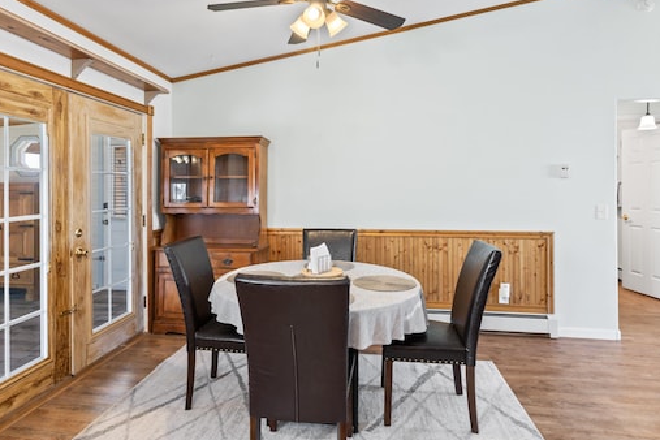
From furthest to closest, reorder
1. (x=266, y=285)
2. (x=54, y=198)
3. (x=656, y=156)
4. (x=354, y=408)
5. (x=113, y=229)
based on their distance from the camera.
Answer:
(x=656, y=156) > (x=113, y=229) > (x=54, y=198) > (x=354, y=408) > (x=266, y=285)

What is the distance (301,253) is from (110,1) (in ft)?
8.44

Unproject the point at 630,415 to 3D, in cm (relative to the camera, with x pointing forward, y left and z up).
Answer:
(273, -168, -110)

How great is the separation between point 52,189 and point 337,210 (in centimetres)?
243

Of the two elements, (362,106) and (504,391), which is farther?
(362,106)

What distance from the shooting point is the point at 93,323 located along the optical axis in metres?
3.32

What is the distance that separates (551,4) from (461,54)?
820 millimetres

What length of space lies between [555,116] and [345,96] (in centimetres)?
183

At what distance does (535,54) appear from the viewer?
425 centimetres

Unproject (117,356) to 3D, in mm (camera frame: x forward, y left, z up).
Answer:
(3532, 1639, -1051)

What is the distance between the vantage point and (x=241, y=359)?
346 centimetres

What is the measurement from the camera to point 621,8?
163 inches

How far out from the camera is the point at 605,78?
13.7ft

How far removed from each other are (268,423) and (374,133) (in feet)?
9.29

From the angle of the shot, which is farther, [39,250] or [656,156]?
[656,156]

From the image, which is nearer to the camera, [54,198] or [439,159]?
[54,198]

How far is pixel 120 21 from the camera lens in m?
3.10

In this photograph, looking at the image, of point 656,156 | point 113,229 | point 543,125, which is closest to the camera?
point 113,229

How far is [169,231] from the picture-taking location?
4396 mm

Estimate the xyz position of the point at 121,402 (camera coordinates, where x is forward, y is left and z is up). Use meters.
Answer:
(2.72, 1.24, -1.09)

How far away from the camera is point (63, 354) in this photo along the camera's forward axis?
2.97 metres

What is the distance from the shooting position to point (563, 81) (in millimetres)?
4224

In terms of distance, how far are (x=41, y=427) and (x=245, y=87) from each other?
3.26 meters
